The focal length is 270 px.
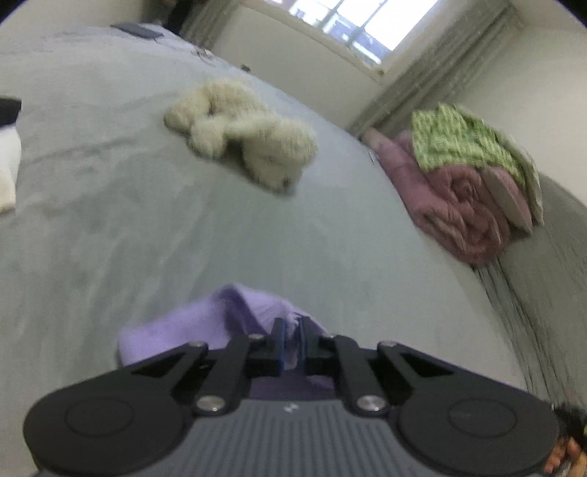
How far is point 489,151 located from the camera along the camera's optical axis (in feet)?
2.500

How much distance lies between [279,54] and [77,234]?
2.348 meters

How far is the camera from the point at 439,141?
2.837 feet

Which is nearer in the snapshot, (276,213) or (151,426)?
(151,426)

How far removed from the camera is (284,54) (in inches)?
71.81

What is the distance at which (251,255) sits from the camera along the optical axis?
0.308 metres

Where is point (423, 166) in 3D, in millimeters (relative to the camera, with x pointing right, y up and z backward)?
(475, 330, -859)

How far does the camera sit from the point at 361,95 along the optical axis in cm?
197.2

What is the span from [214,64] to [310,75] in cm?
132.2

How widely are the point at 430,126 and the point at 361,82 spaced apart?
4.381ft

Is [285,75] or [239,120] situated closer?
[239,120]

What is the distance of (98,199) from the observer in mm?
223

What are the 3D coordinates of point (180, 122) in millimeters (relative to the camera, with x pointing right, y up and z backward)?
(-177, 223, -381)

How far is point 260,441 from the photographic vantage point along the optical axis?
48 millimetres

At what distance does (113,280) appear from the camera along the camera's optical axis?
18.9 cm

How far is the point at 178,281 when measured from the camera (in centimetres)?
22.7

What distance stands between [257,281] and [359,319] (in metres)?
0.147

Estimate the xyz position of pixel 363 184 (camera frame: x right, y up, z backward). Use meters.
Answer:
(0.222, 0.227, -0.789)

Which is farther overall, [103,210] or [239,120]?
[239,120]

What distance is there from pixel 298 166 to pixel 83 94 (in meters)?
0.410

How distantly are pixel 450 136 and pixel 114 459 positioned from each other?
119.8cm

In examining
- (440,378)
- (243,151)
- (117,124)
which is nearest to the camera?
(440,378)

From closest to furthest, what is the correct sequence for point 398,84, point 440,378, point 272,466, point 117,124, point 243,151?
1. point 272,466
2. point 440,378
3. point 117,124
4. point 243,151
5. point 398,84
